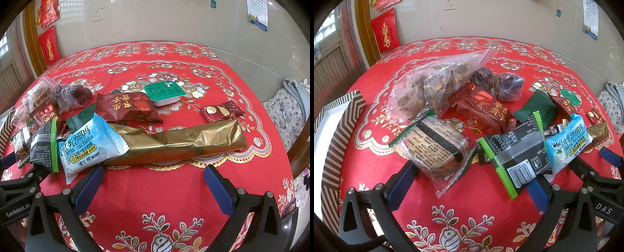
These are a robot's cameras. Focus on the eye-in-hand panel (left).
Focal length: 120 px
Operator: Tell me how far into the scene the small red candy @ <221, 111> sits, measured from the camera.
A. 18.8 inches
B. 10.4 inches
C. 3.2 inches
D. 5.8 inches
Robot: D
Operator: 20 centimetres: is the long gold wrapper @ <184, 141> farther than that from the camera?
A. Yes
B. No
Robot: B
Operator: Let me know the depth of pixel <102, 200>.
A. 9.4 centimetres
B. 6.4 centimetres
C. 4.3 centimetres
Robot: A
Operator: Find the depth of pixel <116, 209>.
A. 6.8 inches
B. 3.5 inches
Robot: B
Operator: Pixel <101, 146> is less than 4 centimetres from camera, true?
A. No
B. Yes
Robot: A
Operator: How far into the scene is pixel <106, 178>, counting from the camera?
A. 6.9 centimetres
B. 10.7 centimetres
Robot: B
